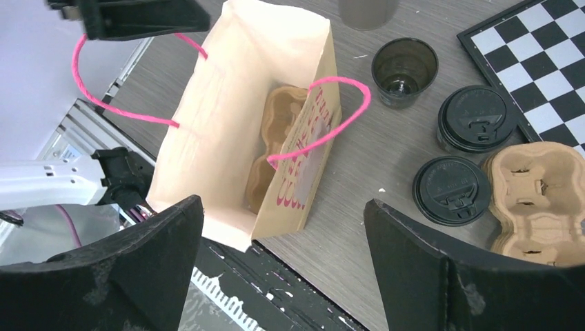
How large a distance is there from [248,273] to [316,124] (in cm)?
31.8

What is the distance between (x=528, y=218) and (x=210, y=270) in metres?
0.49

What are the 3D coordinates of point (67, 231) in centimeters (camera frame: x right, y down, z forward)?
(-47.8, 13.4, 63.7)

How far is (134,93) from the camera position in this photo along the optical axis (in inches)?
25.63

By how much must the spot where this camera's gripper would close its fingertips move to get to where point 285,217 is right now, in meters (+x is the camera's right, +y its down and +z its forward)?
(0.000, 0.039, 0.204)

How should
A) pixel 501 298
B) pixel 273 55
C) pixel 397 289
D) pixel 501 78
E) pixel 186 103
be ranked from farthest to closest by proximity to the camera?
pixel 501 78 > pixel 273 55 > pixel 186 103 > pixel 397 289 > pixel 501 298

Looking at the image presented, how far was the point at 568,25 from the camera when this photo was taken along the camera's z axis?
0.44 meters

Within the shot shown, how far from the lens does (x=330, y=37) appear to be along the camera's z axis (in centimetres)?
27.3

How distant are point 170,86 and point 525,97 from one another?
634 millimetres

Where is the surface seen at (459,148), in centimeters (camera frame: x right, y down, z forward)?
(22.1, -2.7, 38.3)

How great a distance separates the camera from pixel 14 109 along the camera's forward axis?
1.960ft

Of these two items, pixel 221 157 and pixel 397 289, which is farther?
pixel 221 157

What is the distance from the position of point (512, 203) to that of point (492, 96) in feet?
0.50

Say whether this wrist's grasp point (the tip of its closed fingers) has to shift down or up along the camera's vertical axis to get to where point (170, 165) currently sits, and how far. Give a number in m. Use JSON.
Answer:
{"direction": "up", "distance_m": 0.021}

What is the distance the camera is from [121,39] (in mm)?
207

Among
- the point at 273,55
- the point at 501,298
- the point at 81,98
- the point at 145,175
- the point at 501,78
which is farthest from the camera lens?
the point at 81,98

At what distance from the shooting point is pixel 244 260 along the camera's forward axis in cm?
52.5

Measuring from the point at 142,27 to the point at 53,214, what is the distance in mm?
644

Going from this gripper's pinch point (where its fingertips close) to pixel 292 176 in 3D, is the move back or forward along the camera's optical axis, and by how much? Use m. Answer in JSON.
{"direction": "forward", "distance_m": 0.167}

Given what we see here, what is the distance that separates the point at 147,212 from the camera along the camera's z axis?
1.930 ft

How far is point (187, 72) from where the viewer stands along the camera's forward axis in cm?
62.3

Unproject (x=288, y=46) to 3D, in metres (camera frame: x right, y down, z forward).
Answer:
(0.000, -0.135, 0.328)

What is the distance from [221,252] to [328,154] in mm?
258

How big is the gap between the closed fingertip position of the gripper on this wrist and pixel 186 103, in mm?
188

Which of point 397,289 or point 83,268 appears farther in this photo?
point 397,289

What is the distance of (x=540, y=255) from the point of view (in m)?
0.39

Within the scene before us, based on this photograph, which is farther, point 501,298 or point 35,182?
point 35,182
